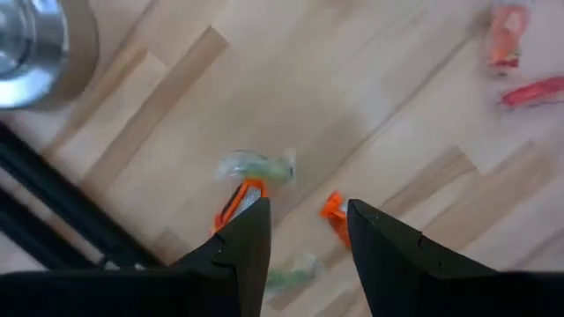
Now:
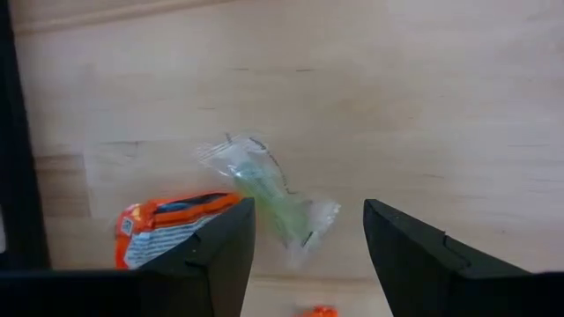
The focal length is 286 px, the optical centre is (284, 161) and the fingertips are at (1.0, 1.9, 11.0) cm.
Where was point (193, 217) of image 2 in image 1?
[237, 204]
